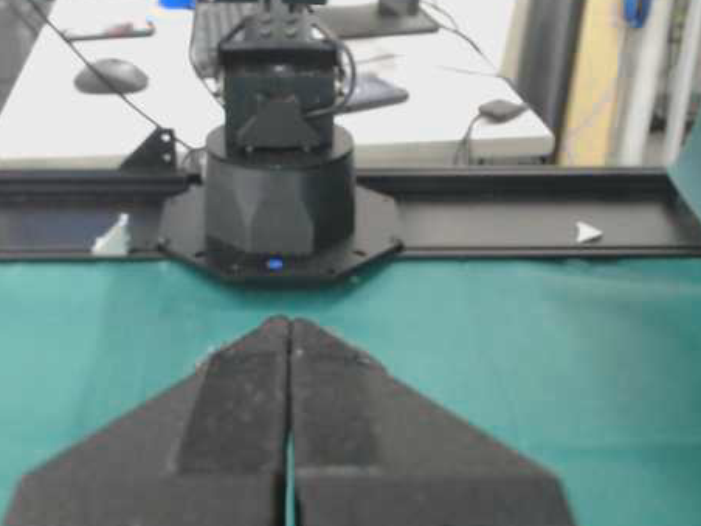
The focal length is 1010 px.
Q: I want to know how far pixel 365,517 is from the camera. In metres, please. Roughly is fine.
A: Approx. 0.09 m.
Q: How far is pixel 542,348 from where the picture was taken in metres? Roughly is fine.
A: Approx. 0.71 m.
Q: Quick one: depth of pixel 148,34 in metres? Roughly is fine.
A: Approx. 1.43 m.
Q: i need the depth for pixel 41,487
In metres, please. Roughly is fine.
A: Approx. 0.09 m.
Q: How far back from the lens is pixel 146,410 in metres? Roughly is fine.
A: Approx. 0.11 m.
